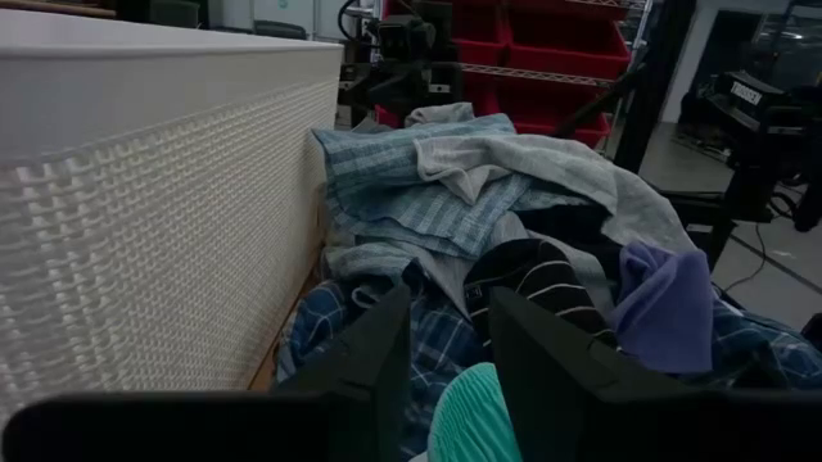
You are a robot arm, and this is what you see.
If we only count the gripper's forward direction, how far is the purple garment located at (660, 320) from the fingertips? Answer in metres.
0.15 m

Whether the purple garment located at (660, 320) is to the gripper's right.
yes

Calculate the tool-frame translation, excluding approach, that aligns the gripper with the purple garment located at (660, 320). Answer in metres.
right 0.16 m, down 0.10 m

